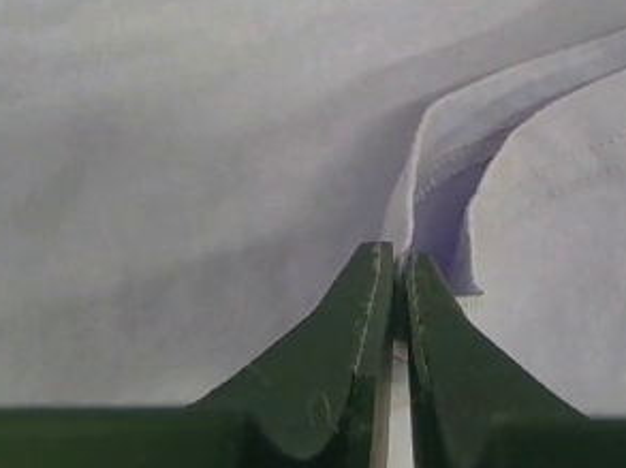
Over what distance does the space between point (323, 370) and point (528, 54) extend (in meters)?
0.148

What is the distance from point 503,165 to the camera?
0.213 meters

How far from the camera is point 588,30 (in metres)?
0.216

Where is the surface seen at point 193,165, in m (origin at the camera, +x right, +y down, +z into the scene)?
(-0.028, -0.016, 0.201)

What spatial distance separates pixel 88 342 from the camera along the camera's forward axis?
20.2 centimetres

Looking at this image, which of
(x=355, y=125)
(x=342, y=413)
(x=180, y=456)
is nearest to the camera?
(x=180, y=456)

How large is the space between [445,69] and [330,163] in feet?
0.126

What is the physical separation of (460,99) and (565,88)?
30 millimetres

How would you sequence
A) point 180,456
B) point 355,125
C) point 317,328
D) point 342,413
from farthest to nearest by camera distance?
1. point 355,125
2. point 317,328
3. point 342,413
4. point 180,456

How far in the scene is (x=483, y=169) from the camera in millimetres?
212

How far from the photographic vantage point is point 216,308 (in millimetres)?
207

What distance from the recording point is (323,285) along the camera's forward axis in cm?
21.1

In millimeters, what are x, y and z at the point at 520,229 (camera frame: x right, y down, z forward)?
(55, -1, 217)

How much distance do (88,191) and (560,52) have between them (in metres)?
0.122

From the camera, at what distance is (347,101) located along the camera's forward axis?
20.6 cm

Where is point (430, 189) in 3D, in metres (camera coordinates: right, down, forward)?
(0.030, -0.011, 0.210)

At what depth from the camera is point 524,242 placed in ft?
0.715

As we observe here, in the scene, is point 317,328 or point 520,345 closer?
point 317,328

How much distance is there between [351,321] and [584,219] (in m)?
0.134

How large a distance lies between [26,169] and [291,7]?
71 millimetres

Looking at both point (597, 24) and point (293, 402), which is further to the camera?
point (597, 24)

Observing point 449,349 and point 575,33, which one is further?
point 575,33

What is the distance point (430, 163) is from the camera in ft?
0.679
